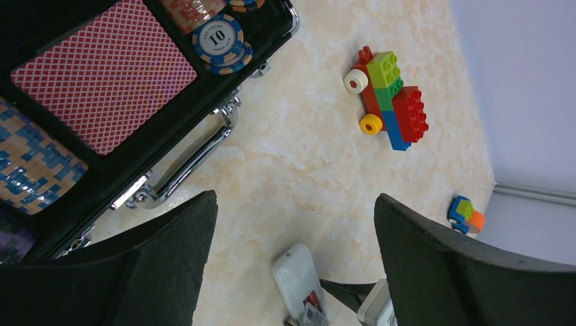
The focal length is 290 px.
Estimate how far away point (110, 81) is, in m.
0.185
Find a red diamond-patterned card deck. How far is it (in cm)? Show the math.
Location: (113, 73)
Edges: (56, 115), (166, 32)
Apparent size = √((166 - 56)² + (115 - 32)²) = 138 px
Actual size ≈ 8.6 cm
Distance from the camera = focal length · actual size / apparent size = 290 · 8.6 / 138 = 18.1 cm
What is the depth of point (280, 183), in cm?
31.9
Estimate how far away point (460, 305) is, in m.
0.071
